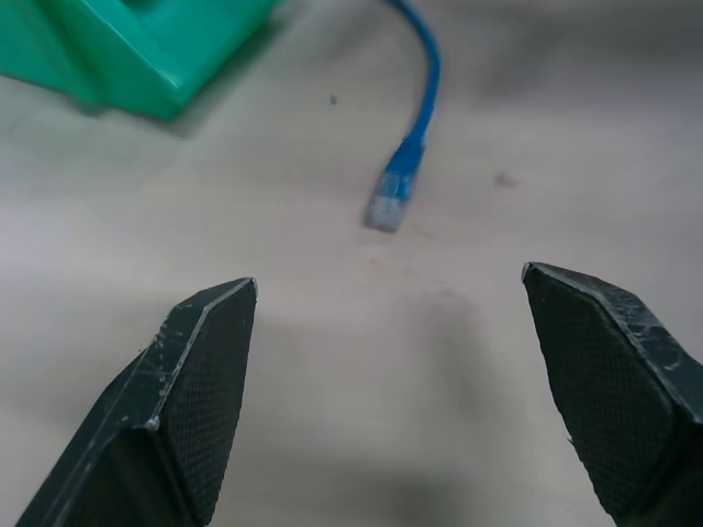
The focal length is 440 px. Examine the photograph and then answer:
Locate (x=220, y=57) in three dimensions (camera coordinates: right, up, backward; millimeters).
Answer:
(-53, 85, -175)

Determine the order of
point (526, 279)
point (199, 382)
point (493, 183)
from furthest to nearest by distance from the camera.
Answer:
point (493, 183)
point (526, 279)
point (199, 382)

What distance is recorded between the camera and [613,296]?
7.3 centimetres

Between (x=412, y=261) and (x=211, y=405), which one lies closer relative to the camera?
(x=211, y=405)

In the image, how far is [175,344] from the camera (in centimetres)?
6.7

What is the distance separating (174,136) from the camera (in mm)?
177

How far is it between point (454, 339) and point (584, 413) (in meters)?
0.045

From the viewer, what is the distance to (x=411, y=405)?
0.109 metres

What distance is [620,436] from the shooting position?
6.6 cm

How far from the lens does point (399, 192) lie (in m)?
0.143

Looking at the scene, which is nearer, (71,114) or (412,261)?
(412,261)

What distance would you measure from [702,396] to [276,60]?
0.194 m

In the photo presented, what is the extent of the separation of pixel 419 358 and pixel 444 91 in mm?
110

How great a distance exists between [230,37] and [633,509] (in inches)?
7.63

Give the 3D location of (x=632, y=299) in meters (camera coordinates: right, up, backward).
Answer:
(0.047, -0.006, -0.072)

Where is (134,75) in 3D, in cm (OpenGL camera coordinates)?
(-8.2, 7.2, -16.3)

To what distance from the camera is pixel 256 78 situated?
0.191 m

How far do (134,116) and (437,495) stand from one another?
183 millimetres

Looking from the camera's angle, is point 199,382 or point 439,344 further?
point 439,344

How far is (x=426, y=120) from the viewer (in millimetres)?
159

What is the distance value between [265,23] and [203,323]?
0.188 meters

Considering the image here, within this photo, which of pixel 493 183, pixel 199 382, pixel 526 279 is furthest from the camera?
pixel 493 183

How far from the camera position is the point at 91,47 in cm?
16.0
